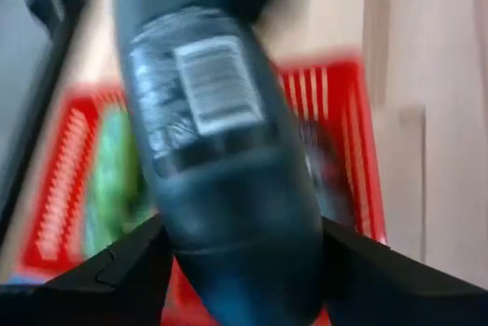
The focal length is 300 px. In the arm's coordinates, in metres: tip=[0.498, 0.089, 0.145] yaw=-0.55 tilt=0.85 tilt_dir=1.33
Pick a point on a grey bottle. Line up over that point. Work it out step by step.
Grey bottle: pixel (223, 160)
Spot straight below the gripper: (239, 223)
Gap right in the image ≈ 0.007 m, ignoring height (the point only appears left of the landing spot because of the viewpoint)
Gap up in the image ≈ 0.004 m
Image right, in the arm's axes = (cos(yaw), sin(yaw)) = (cos(-0.55), sin(-0.55)) = (0.853, -0.523)
Image up, in the arm's axes = (-sin(yaw), cos(yaw)) = (0.523, 0.853)
Move = gap right × image right + gap up × image up = 0.007 × (0.853, -0.523) + 0.004 × (0.523, 0.853) = (0.008, 0.000) m
Goal = tip + move = (0.498, 0.089) + (0.008, 0.000) = (0.506, 0.089) m
Length of the move = √(0.008² + 0.000²) = 0.008 m
Lined up before the move (within 0.02 m)? 0.008 < 0.02, so yes
